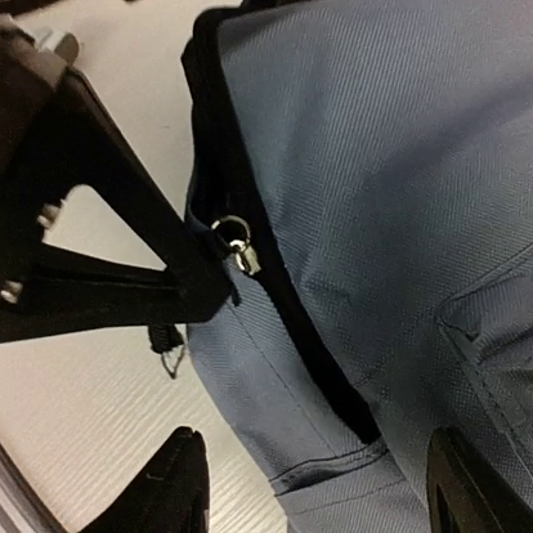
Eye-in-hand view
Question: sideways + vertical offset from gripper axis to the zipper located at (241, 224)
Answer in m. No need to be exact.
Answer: left 0.03 m, up 0.03 m

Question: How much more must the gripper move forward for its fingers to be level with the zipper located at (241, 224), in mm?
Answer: 56 mm

